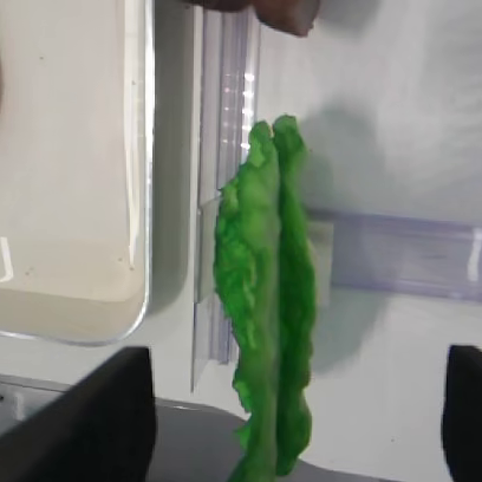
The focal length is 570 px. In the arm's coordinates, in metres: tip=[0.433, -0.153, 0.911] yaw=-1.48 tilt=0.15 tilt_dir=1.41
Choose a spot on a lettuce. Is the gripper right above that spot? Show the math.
Lettuce: pixel (264, 320)
Where the gripper would land: (317, 312)
Offset right in the image ≈ -0.010 m
Offset up in the image ≈ 0.007 m
Image right, in the arm's axes = (cos(yaw), sin(yaw)) = (cos(-1.48), sin(-1.48)) = (0.091, -0.996)
Image up, in the arm's axes = (-sin(yaw), cos(yaw)) = (0.996, 0.091)
Move = offset right × image right + offset up × image up = -0.010 × (0.091, -0.996) + 0.007 × (0.996, 0.091) = (0.006, 0.011) m
New position = tip + move = (0.433, -0.153) + (0.006, 0.011) = (0.439, -0.142) m
Length of the move = √(0.006² + 0.011²) = 0.013 m
Lined up (within 0.02 m)? 0.013 < 0.02, so yes
